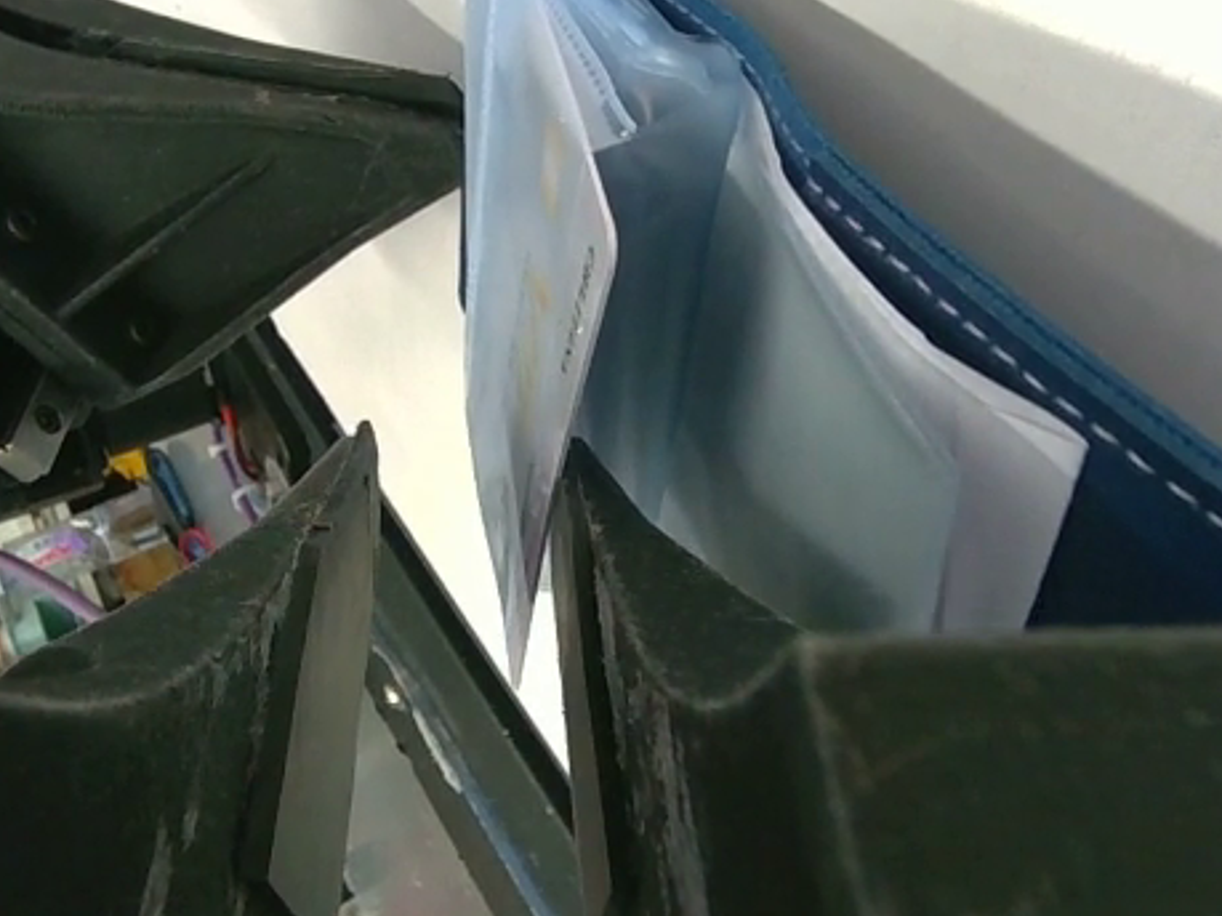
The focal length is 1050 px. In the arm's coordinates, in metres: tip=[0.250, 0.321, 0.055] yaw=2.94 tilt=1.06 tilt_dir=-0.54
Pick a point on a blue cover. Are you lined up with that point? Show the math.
Blue cover: pixel (1175, 539)
Where the gripper would land if lowered vertically: (690, 369)
Offset right in the image ≈ 0.077 m
Offset up in the image ≈ 0.034 m, ignoring height (the point only appears below the landing spot because of the viewpoint)
Image right, in the arm's axes = (cos(yaw), sin(yaw)) = (cos(2.94), sin(2.94)) = (-0.980, 0.200)
Image up, in the arm's axes = (-sin(yaw), cos(yaw)) = (-0.200, -0.980)
Move = offset right · image right + offset up · image up = 0.077 · (-0.980, 0.200) + 0.034 · (-0.200, -0.980) = (-0.082, -0.018) m
Goal = tip + move = (0.250, 0.321) + (-0.082, -0.018) = (0.168, 0.303) m
Distance to move = √((-0.082)² + (-0.018)²) = 0.084 m
Lined up (within 0.02 m)? 0.084 ≥ 0.02, so no
